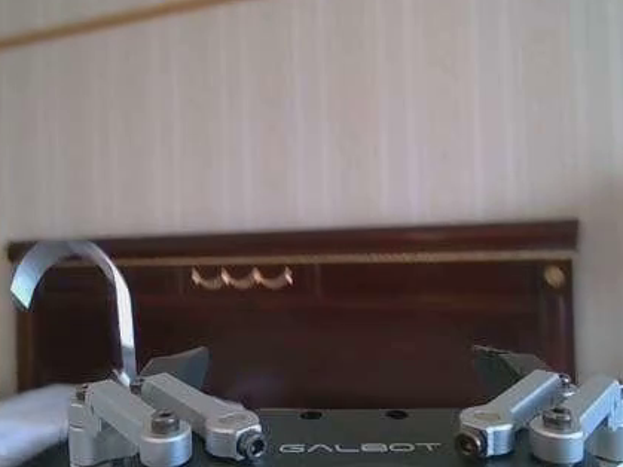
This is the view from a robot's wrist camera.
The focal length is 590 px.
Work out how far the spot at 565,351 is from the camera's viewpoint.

1.50 meters

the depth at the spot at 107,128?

2.11 meters

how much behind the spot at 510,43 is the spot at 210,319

0.29 meters

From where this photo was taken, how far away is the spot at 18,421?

1.72 meters

